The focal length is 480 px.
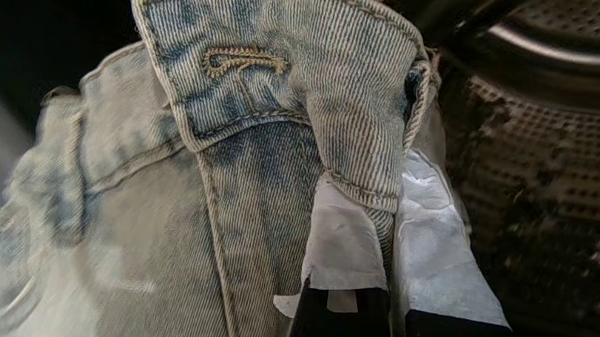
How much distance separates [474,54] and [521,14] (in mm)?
74

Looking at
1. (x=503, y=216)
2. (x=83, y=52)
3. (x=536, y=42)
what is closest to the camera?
(x=83, y=52)

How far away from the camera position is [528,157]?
0.491 meters

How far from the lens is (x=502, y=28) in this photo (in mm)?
597

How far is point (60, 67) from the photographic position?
25.6cm

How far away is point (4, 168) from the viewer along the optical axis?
30.5 centimetres

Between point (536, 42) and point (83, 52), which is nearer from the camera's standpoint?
point (83, 52)

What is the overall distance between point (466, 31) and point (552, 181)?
0.242 meters

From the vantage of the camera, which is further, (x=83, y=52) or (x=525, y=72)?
(x=525, y=72)

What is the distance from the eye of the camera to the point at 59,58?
0.834 ft

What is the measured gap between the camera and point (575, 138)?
1.634ft

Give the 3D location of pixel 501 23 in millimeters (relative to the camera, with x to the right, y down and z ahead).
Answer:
(258, -186, 597)

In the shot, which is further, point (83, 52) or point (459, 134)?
point (459, 134)

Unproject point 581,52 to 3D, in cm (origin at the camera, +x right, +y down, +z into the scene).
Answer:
(34.4, -14.2, 55.8)

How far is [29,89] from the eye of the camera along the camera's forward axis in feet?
0.807

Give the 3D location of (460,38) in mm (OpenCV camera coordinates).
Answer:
(207, -168, 605)

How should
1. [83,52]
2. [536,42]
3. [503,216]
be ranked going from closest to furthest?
[83,52]
[503,216]
[536,42]

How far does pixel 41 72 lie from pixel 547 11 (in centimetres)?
56.2

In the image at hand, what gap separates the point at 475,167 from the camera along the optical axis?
49.2 centimetres

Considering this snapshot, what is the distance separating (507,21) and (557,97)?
0.117m

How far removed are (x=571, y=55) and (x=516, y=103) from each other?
92mm

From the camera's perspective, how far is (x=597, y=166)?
45.5 cm

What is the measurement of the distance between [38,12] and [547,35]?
55.7 cm
